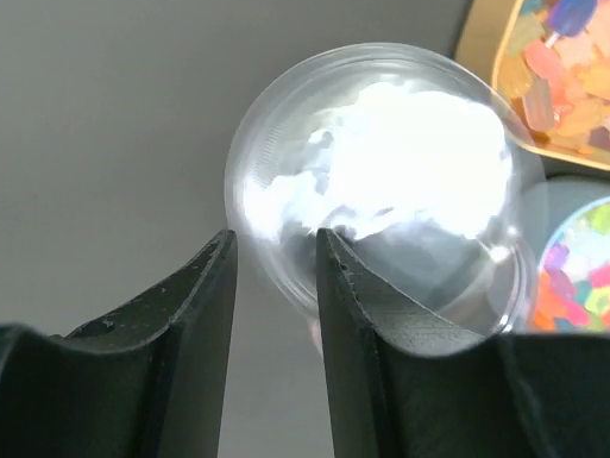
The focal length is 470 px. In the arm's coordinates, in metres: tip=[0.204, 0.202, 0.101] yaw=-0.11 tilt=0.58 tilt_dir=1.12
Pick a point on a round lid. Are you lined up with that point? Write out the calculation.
Round lid: pixel (378, 143)
Spot straight below the gripper: (272, 232)
Gap right in the picture: about 0.034 m
Gap up in the picture: about 0.029 m
Picture right, in the arm's axes = (cos(yaw), sin(yaw)) = (cos(-0.11), sin(-0.11)) = (0.994, -0.110)
Picture up, in the arm's axes = (-sin(yaw), cos(yaw)) = (0.110, 0.994)
Move = gap right * picture right + gap up * picture up = 0.034 * (0.994, -0.110) + 0.029 * (0.110, 0.994) = (0.037, 0.025) m
Target = tip + move = (0.204, 0.202) + (0.037, 0.025) = (0.241, 0.227) m
Length of the move = sqrt(0.037^2 + 0.025^2) = 0.045 m
Lined up (within 0.02 m)? 0.045 >= 0.02, so no
